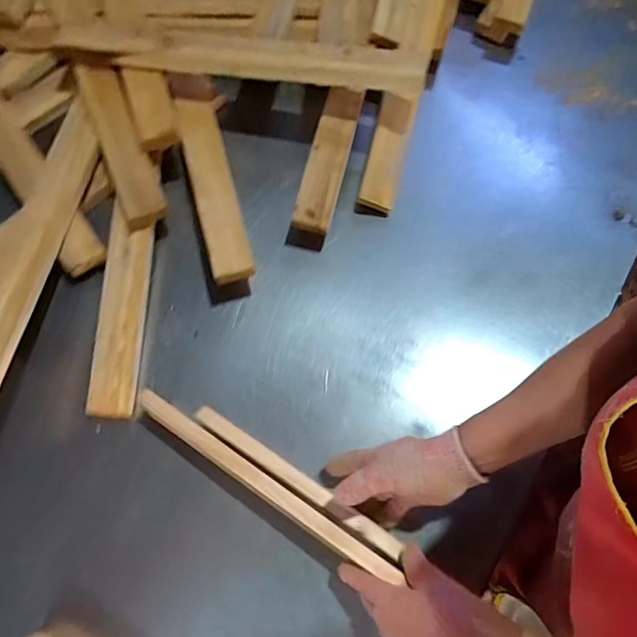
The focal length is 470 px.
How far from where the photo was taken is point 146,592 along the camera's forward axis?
1.824 feet

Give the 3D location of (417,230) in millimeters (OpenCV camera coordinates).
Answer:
(154, -129, 728)

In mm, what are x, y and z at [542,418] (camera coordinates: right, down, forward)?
(206, 91, 405)

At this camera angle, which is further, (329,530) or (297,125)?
(297,125)

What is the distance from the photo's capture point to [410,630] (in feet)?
1.322

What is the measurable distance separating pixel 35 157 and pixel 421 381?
24.94 inches

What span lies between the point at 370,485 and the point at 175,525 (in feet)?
0.896

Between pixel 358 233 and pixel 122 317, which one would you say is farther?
pixel 358 233

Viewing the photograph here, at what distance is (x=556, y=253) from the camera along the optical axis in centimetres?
70.3

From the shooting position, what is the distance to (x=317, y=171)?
703mm

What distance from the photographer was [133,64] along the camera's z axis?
77.3 centimetres

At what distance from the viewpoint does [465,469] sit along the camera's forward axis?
0.435 m

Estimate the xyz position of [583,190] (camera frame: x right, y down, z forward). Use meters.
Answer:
(0.431, -0.206, 0.751)

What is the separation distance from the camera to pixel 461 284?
2.258 feet

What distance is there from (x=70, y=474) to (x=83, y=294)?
24.7cm

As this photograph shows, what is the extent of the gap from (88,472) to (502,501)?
0.553 metres

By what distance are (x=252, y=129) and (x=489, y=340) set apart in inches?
21.01

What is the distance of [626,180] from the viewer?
75.0cm

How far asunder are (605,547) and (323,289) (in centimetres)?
51.3

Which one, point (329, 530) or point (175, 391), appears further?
point (175, 391)

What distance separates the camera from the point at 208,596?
54.6cm

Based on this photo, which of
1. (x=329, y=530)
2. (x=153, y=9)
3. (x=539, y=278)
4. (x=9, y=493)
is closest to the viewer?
(x=329, y=530)

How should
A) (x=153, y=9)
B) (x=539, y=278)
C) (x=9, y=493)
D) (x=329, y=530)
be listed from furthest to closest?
(x=153, y=9) > (x=539, y=278) > (x=9, y=493) > (x=329, y=530)
